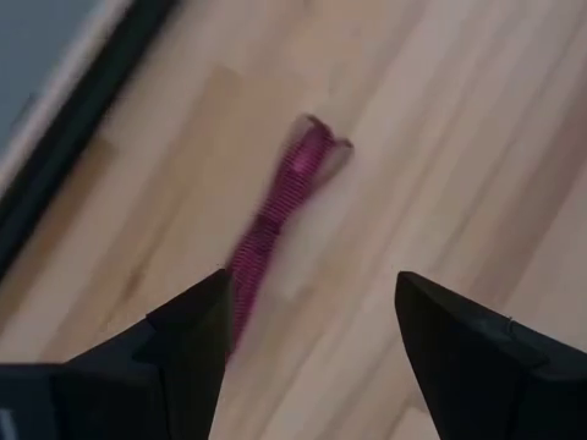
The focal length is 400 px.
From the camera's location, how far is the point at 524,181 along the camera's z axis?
26.1 centimetres

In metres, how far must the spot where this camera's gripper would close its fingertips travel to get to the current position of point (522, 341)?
0.052

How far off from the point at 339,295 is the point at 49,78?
8.72 inches

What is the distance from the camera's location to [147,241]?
0.240 metres

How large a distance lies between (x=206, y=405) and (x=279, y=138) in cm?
19.1

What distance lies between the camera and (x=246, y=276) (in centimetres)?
23.4

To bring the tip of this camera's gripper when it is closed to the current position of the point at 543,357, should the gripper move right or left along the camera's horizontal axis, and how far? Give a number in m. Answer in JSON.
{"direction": "right", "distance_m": 0.031}

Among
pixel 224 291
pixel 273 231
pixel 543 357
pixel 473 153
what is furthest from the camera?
pixel 473 153

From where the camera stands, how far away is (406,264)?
0.253m

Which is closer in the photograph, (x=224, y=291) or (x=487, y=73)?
(x=224, y=291)

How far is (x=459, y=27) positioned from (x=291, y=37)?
4.38 inches

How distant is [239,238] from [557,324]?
21.4 cm

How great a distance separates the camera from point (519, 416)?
6.1 cm

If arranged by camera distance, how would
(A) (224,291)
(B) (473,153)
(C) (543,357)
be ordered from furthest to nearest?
1. (B) (473,153)
2. (A) (224,291)
3. (C) (543,357)

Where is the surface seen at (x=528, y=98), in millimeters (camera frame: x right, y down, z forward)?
(156, -81, 264)

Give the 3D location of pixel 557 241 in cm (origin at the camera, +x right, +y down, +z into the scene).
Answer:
(17.3, 1.4, 26.1)

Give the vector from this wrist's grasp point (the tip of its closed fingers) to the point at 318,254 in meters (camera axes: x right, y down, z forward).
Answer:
(0.007, 0.002, 0.139)

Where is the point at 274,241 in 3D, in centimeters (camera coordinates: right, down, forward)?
(-1.2, 1.3, 23.8)

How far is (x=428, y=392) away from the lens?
0.089 m

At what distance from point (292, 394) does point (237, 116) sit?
176 millimetres

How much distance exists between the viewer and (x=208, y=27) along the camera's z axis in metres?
0.248

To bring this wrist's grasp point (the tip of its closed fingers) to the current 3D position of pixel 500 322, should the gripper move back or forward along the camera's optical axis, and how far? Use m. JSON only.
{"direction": "back", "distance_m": 0.034}

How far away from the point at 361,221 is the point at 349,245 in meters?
0.017

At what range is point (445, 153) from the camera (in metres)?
0.257

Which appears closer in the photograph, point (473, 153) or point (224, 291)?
point (224, 291)

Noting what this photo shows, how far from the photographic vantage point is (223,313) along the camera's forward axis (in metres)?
0.090

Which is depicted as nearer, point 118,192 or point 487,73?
point 118,192
